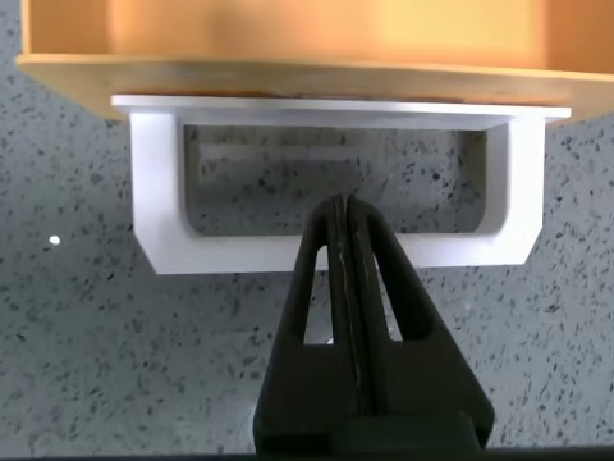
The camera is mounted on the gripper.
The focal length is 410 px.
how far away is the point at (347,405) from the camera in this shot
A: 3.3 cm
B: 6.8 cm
B
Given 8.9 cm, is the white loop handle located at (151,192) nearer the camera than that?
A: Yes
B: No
B
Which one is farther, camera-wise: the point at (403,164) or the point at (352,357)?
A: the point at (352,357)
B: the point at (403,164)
B
